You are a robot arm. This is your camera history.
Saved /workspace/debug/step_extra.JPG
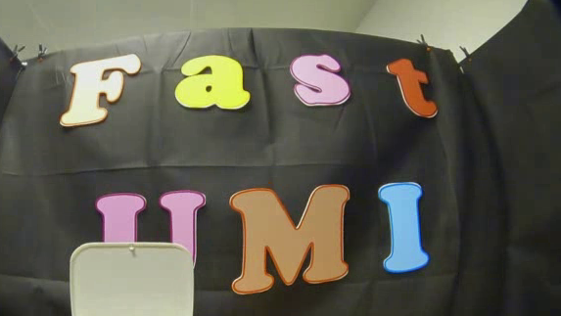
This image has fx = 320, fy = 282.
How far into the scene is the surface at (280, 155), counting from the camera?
Approximately 34.9 inches.
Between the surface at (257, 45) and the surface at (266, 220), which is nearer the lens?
Should be the surface at (266, 220).
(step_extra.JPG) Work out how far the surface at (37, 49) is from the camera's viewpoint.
Depth: 37.4 inches.
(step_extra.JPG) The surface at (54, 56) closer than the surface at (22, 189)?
No
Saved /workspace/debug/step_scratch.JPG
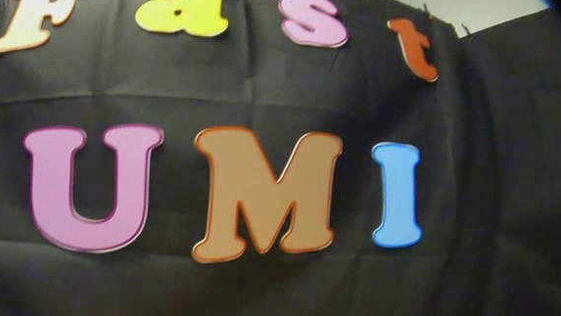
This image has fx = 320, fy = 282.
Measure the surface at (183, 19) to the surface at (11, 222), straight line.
Looks like 27.5 inches.
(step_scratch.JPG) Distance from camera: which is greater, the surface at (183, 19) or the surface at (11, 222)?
That's the surface at (183, 19).
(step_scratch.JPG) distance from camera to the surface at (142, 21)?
About 26.1 inches.
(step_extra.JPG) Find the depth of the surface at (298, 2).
About 78.6 inches from the camera.
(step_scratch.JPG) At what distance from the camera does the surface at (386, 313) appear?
Approximately 27.9 inches.
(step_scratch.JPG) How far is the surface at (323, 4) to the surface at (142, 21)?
20.2 inches
